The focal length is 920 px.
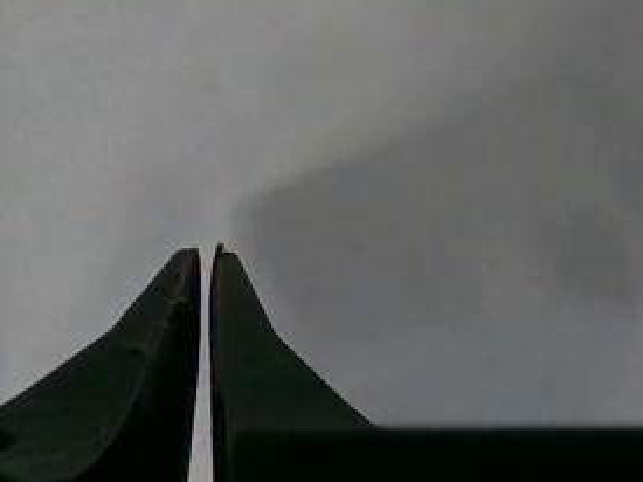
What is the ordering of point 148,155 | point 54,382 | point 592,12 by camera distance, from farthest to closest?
point 148,155 > point 592,12 > point 54,382

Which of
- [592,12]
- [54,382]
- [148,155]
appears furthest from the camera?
[148,155]

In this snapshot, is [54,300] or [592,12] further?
[54,300]

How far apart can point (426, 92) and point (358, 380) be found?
55 mm

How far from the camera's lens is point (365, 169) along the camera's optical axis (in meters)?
0.16

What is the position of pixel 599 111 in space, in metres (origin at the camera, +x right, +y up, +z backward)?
(0.044, 0.021, -0.150)

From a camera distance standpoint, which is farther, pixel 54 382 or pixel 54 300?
pixel 54 300

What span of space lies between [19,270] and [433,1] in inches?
3.72

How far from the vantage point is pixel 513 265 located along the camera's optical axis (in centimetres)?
16.1

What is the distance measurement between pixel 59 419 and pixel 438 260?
0.305 ft

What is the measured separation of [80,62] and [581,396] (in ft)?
0.35

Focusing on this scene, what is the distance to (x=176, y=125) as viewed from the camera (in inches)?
6.41

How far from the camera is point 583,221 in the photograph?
0.16 m

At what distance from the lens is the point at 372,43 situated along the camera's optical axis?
15.3 cm

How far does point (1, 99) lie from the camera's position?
0.547 ft

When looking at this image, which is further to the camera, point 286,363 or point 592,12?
point 592,12

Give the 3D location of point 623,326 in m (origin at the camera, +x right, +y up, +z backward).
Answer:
(0.051, -0.014, -0.162)

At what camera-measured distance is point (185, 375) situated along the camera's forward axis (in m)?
0.10

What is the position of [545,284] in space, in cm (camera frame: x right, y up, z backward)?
(3.8, -0.7, -16.1)

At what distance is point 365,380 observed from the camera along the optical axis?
0.17m

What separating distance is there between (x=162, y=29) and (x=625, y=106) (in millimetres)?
78

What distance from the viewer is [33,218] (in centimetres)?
17.4
